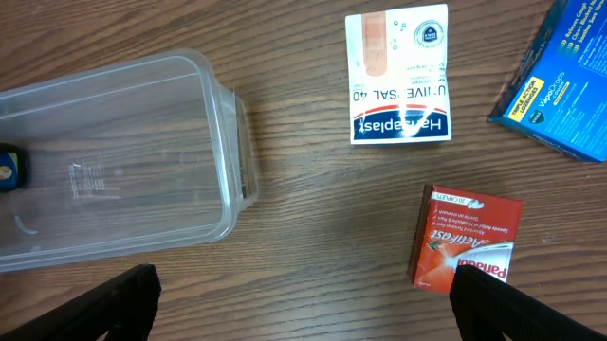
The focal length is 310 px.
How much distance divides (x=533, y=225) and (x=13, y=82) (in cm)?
55.5

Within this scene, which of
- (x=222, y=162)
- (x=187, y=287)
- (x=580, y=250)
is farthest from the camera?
(x=187, y=287)

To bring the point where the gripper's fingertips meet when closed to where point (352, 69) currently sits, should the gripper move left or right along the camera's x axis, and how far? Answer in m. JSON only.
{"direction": "right", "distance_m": 0.043}

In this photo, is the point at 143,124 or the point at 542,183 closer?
the point at 542,183

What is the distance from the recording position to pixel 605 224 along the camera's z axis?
0.26 metres

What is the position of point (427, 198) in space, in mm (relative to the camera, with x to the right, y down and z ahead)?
(108, 25, 263)

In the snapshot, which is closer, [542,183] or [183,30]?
[542,183]

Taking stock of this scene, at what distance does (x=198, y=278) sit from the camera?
0.32m

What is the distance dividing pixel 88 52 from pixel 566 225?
0.50 m

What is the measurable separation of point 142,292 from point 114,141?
294 millimetres

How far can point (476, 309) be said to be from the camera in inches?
3.17

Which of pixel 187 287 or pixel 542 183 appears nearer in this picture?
pixel 542 183

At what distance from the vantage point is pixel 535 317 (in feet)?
0.20

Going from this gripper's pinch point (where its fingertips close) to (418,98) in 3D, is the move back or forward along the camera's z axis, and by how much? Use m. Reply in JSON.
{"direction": "forward", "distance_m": 0.147}

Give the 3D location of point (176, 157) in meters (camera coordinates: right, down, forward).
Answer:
(-0.128, -0.012, 0.318)

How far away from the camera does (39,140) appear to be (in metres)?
0.34

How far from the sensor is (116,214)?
332 mm

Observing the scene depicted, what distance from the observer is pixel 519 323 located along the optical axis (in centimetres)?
6.5

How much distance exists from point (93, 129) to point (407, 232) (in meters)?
0.34

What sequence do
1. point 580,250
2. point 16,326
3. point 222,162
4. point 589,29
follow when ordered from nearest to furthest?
point 222,162 → point 589,29 → point 580,250 → point 16,326

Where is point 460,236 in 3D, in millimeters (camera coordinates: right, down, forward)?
(129, 54, 247)

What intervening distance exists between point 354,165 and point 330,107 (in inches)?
2.32

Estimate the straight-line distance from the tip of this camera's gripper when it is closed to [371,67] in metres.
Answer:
0.20

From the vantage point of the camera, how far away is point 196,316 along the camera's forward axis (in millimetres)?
322

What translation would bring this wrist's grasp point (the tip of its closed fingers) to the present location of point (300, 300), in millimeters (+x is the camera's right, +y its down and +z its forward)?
(0, 95, 209)

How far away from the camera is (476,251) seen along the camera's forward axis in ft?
0.81

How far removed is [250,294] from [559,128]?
305mm
